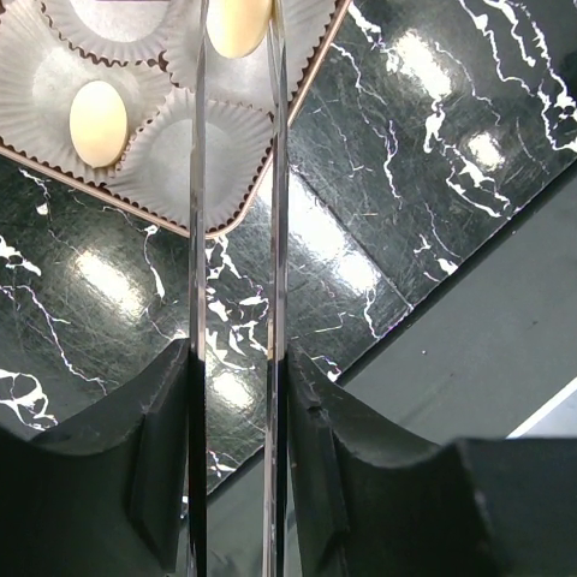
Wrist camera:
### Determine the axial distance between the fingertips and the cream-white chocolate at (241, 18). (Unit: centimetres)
8.1 cm along the approach axis.

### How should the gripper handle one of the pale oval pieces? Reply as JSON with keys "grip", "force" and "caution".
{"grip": "pinch it by its opposite sides", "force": "gentle", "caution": "avoid crushing the thin liner around it"}

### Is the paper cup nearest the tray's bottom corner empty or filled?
Empty

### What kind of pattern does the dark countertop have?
White marble-like veins

